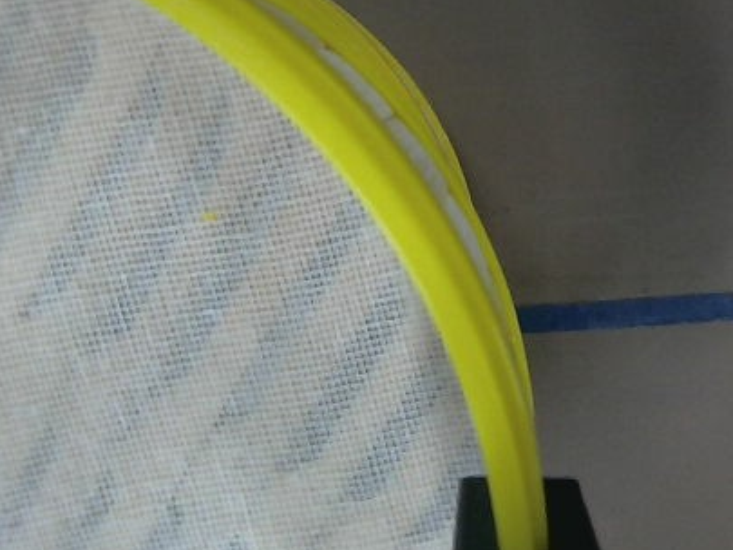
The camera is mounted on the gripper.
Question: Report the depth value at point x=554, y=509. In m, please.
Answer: About 0.143 m.

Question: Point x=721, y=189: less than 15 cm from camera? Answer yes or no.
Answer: No.

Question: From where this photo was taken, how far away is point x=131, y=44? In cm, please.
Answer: About 16.4 cm.

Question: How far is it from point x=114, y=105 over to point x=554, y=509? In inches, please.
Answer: About 4.4 in.

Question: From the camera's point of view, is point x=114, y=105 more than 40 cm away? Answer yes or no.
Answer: No.

